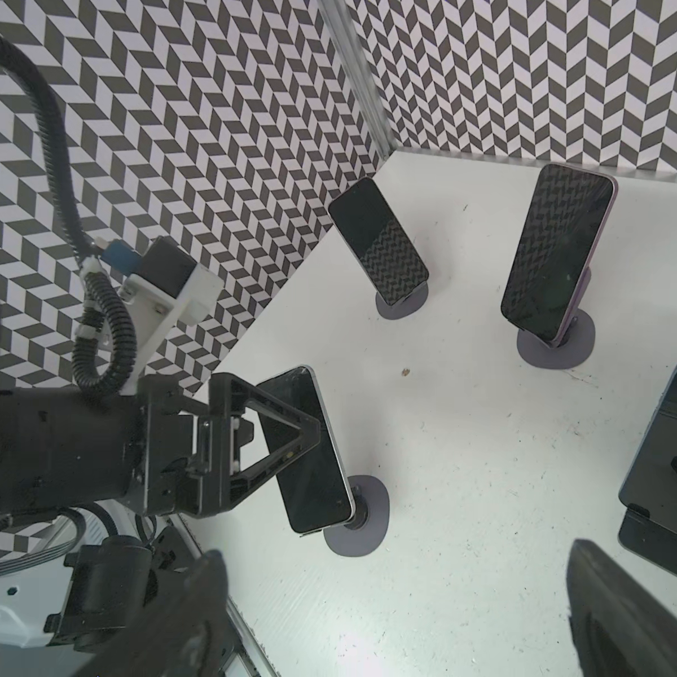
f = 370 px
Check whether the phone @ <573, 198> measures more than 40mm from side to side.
Yes.
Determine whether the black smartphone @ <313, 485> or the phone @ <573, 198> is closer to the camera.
The phone sits closer.
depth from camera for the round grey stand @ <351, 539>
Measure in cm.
I'd say 41.7cm.
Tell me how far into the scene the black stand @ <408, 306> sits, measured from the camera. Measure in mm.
552mm from the camera.
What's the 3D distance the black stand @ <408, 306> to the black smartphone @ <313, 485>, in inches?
That's roughly 11.0in.
